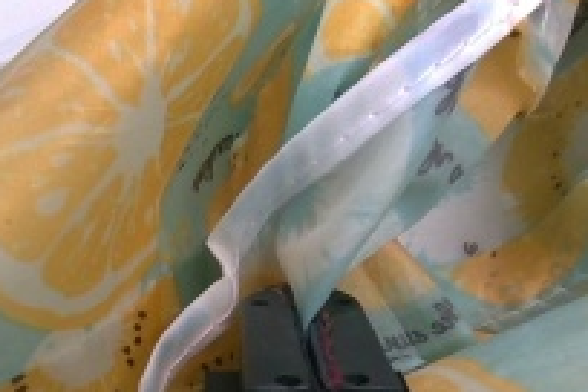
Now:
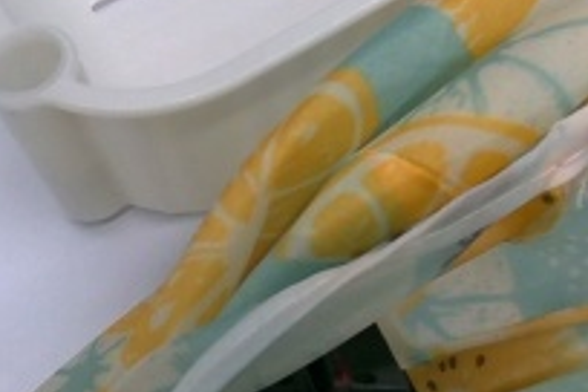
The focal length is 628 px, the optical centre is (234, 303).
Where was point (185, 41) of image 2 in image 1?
out of view
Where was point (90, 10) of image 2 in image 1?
out of view
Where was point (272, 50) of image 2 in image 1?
out of view
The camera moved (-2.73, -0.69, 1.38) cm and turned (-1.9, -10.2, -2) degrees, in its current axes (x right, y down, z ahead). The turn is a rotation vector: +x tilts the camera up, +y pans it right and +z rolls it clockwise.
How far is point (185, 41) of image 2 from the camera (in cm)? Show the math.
Same point in image 1: out of view, so can't triangulate
Estimated depth ≈ 14.7 cm
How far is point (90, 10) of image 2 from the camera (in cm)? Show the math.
Same point in image 1: out of view, so can't triangulate
Estimated depth ≈ 15.4 cm
